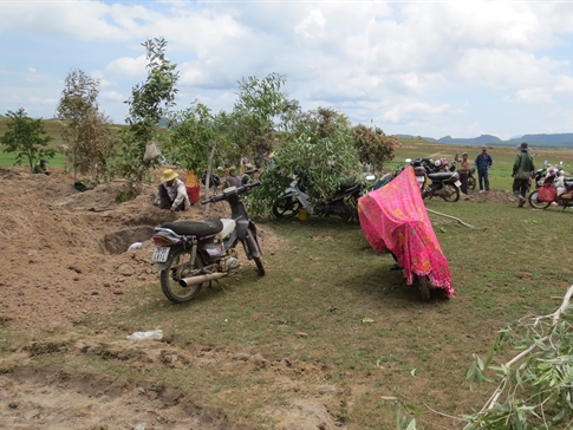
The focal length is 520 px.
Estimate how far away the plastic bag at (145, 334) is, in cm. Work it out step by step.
Edge pixels: (127, 336), (163, 335)
Physical size ≈ 35.4 cm
Apparent size = √((163 − 127)² + (336 − 335)²) = 36 px
Distance = focal length × physical size ÷ apparent size = 520 × 35.4 ÷ 36 = 511.3 cm
